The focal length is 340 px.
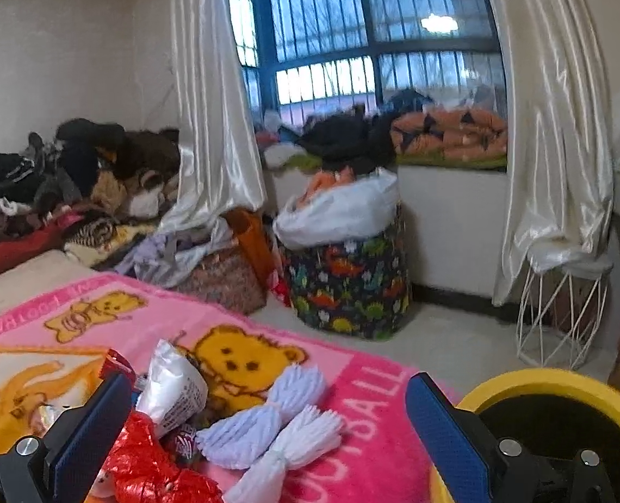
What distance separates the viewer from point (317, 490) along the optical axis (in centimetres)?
22.3

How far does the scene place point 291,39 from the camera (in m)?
2.295

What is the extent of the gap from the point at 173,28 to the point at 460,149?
1.825 meters

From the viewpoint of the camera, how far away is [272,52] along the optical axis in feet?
7.846

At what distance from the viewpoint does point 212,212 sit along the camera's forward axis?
167.7 centimetres

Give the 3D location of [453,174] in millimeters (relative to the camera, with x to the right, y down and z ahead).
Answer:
(616, -334, 1305)

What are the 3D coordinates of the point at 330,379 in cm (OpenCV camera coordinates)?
(2.6, 14.5, 36.1)

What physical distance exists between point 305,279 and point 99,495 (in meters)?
1.145

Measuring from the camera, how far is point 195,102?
5.334ft

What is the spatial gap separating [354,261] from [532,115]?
884mm

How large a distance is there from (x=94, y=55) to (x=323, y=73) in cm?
180.8

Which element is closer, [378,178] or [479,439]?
[479,439]

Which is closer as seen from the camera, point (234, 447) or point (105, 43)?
point (234, 447)

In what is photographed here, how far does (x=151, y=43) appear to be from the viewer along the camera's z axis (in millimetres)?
2044

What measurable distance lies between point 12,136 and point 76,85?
25.07 inches

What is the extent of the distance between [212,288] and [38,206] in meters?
1.015

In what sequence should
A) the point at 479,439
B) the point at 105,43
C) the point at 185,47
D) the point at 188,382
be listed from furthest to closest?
1. the point at 105,43
2. the point at 185,47
3. the point at 188,382
4. the point at 479,439

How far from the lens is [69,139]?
135.8 centimetres

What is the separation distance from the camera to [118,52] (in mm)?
2054

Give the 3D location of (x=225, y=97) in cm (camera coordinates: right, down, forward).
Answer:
(-43.6, -86.0, 166.1)

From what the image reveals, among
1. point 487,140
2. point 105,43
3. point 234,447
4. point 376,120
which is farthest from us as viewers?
point 105,43

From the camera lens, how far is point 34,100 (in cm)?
156.3

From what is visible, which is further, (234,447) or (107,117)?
(107,117)
